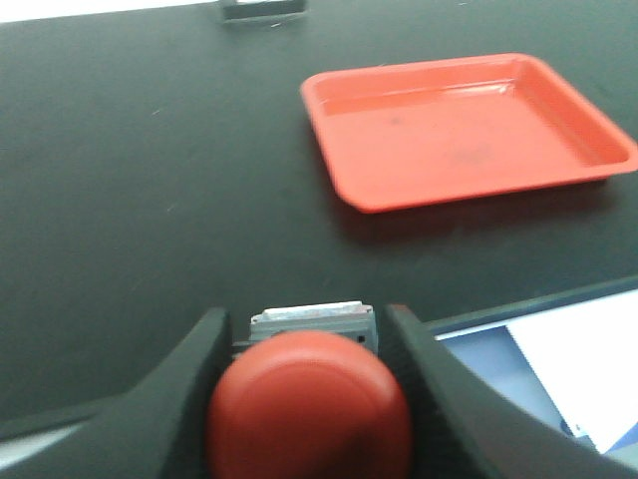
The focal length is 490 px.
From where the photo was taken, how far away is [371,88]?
0.665 meters

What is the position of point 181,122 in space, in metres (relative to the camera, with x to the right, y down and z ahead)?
(-0.163, -0.123, 0.635)

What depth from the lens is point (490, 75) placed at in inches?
27.17

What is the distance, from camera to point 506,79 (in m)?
0.694

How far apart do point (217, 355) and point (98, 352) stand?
0.343m

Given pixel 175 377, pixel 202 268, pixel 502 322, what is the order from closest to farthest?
pixel 175 377, pixel 502 322, pixel 202 268

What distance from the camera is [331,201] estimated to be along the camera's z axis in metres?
0.524

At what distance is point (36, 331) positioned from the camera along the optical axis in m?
0.409

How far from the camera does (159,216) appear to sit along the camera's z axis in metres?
0.509

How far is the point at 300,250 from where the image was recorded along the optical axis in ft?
1.553

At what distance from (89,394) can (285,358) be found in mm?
337

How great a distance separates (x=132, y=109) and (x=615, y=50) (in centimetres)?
72.7

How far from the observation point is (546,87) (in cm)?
64.5

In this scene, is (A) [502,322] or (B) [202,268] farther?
(B) [202,268]

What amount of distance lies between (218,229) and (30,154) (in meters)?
0.271

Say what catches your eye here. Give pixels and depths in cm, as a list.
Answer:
- black counter (151,200): 52.7 cm
- red-capped push-button switch (310,404): 8.9 cm

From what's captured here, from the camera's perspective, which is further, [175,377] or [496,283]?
[496,283]

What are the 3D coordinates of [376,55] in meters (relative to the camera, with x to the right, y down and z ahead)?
(0.104, -0.251, 0.763)
